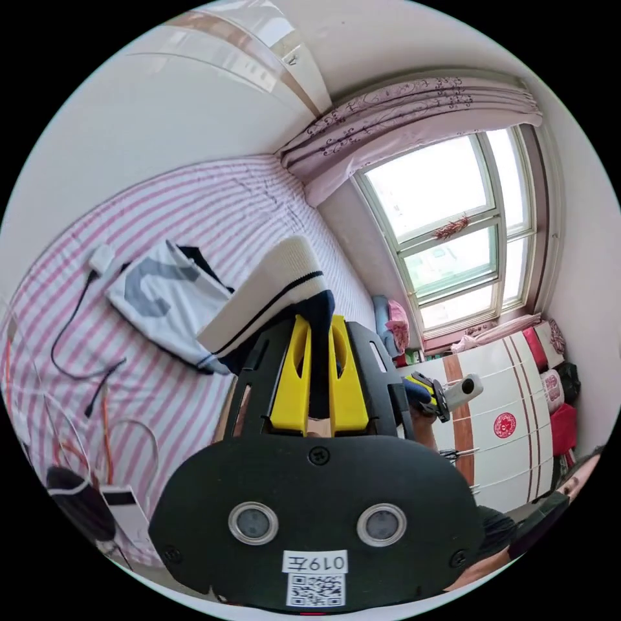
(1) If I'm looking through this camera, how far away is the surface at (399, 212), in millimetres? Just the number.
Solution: 1768
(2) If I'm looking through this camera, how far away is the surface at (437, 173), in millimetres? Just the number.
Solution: 1359
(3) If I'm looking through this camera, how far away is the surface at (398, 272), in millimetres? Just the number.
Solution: 2012
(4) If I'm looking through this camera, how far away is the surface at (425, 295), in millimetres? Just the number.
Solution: 2516
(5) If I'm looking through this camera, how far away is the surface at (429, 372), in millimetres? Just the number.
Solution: 2571
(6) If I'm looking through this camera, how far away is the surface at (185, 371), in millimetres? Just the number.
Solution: 382
